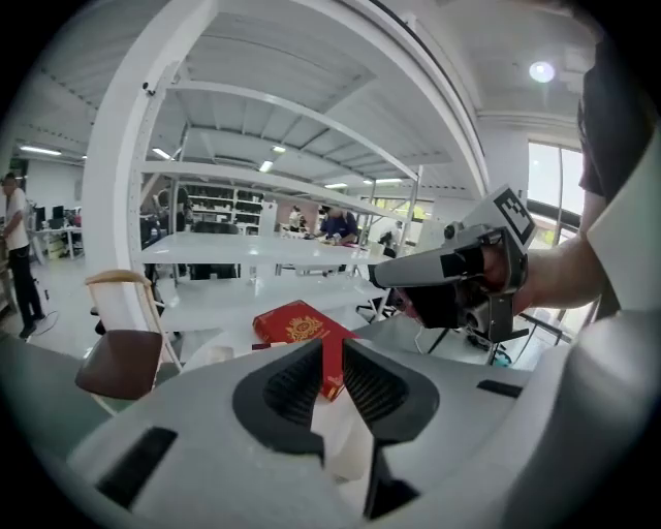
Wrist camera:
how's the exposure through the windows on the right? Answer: bright, mostly blown out
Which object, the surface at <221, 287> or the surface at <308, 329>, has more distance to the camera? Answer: the surface at <221, 287>
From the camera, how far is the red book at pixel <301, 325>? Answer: about 39.6 cm
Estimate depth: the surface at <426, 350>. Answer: about 129.6 cm
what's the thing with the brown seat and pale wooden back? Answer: a chair
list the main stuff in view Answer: Gripper jaws, a red item with a gold emblem, a chair, white shelving, a hand holding a device, and a few people in the background.
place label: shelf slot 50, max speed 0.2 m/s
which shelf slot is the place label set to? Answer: It's set to shelf slot 50.
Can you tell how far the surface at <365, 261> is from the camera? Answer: about 126.9 cm
